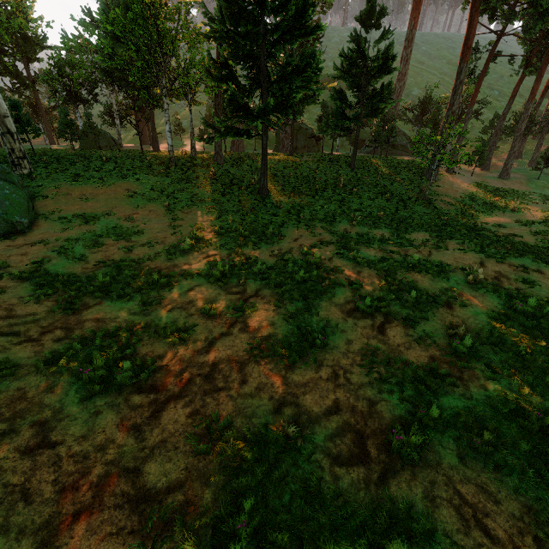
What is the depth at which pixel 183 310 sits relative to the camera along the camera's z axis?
8.55 metres

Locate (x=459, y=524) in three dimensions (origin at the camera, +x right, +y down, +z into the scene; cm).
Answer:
(267, 362, 397)

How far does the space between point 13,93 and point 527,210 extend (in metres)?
59.8

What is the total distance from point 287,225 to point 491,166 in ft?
123

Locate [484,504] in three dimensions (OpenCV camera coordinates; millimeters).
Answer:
(3200, 3514, 4188)

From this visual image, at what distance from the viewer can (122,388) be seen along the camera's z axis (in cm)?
590

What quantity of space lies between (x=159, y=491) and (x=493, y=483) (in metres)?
5.36

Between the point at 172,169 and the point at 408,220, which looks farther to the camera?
the point at 172,169

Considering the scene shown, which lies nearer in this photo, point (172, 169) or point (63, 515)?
point (63, 515)

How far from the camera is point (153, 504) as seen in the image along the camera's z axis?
4125 millimetres

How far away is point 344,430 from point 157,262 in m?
9.46

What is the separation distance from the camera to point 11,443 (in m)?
4.67

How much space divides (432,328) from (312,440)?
513 centimetres

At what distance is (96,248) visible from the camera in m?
12.2

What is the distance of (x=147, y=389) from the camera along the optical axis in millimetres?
5906

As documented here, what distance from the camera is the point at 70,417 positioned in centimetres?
520

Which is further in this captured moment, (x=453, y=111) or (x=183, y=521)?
(x=453, y=111)

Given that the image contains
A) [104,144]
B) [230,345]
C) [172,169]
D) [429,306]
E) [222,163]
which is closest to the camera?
[230,345]

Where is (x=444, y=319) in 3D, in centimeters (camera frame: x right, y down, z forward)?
(522, 138, 841)

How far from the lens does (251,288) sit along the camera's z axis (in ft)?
32.1

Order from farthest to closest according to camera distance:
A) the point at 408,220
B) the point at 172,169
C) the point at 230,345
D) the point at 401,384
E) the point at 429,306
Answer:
1. the point at 172,169
2. the point at 408,220
3. the point at 429,306
4. the point at 230,345
5. the point at 401,384

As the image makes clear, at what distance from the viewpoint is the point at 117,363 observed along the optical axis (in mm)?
6484

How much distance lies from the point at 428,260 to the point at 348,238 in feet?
12.5
